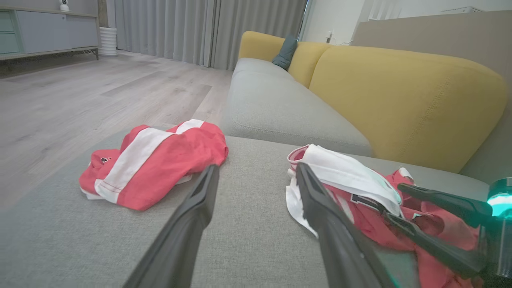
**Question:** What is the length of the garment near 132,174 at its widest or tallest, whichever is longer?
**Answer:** 242 mm

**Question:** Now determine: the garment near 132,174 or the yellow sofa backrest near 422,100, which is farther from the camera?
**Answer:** the yellow sofa backrest

